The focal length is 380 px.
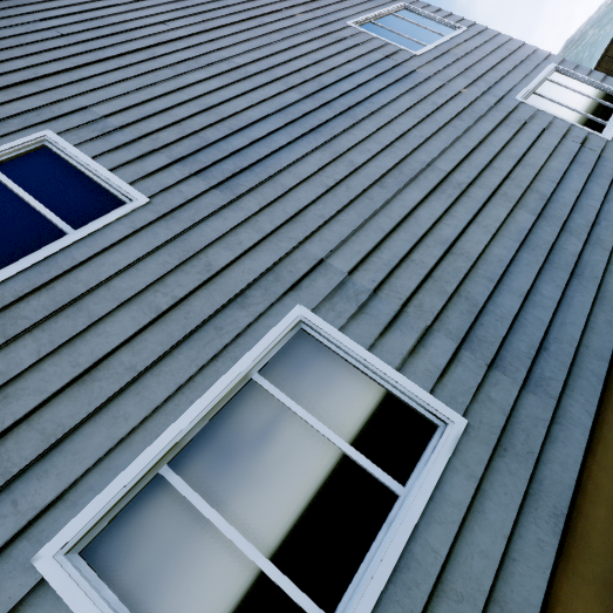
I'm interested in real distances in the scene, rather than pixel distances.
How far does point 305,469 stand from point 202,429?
2.14 feet

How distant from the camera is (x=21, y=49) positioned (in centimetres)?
447

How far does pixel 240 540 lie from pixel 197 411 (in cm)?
73

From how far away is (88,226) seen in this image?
2.99 m

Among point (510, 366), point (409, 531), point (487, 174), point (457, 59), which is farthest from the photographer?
point (457, 59)

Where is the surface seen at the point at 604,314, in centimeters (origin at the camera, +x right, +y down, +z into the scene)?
(252, 7, 308)

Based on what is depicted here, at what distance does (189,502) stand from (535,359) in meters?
2.54

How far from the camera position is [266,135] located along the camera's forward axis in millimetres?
4083

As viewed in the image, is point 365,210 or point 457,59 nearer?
point 365,210

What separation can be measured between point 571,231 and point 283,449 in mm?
3568

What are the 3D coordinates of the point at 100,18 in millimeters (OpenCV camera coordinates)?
(-2727, -3813, 5238)

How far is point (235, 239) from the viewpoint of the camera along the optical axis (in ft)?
10.2

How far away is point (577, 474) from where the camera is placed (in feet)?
7.32

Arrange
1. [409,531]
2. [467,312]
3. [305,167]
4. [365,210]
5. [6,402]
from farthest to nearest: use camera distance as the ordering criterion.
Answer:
[305,167], [365,210], [467,312], [6,402], [409,531]

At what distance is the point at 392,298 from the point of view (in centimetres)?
292

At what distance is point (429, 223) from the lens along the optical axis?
3513mm

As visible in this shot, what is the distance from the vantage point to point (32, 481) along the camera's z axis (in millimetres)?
1927

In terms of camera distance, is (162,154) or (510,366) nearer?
(510,366)

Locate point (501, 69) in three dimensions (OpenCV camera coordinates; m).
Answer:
(3.09, -3.73, 5.99)

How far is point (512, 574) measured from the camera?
6.19ft

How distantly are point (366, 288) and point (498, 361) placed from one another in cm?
111

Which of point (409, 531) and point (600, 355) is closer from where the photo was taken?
point (409, 531)

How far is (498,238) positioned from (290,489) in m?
2.92
